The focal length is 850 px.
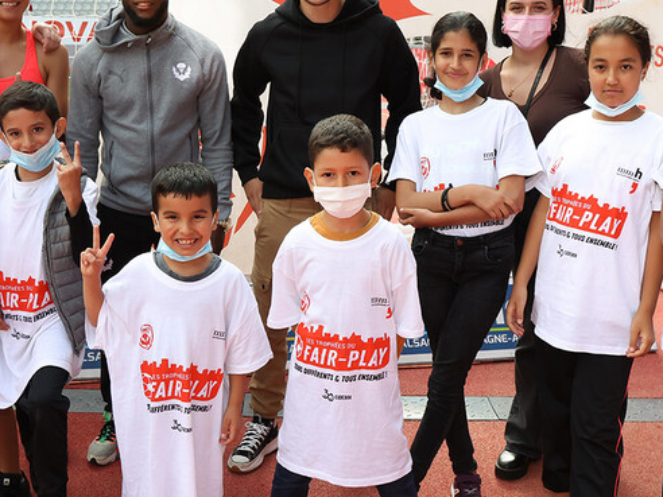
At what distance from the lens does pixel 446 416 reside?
2.88 metres

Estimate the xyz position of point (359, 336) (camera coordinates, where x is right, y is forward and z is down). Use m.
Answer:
(0.08, 2.45, 0.25)

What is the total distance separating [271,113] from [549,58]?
1.05 meters

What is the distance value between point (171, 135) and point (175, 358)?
107 cm

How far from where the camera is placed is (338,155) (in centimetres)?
244

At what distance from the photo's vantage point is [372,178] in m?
2.53

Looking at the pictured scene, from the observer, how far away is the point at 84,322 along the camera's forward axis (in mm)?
2789

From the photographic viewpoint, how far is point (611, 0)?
15.4ft

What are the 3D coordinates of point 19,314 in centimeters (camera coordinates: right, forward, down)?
(-102, 270, 22)

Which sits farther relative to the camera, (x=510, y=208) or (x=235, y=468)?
(x=235, y=468)

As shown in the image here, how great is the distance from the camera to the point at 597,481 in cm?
277

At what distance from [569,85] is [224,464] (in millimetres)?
1987

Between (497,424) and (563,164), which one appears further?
(497,424)

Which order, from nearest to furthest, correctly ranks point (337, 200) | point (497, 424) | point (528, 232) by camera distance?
point (337, 200), point (528, 232), point (497, 424)

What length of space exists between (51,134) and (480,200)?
1391mm

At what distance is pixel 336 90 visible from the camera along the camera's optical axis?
3.19m

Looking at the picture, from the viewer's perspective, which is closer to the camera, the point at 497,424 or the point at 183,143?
the point at 183,143

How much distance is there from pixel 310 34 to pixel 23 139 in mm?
1174

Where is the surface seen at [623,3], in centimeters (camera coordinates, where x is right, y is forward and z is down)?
(155, 468, -131)

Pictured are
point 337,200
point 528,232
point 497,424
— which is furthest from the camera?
point 497,424

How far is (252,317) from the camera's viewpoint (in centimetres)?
255

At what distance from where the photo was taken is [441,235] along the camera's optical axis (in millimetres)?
2826

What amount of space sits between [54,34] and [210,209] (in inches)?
49.3
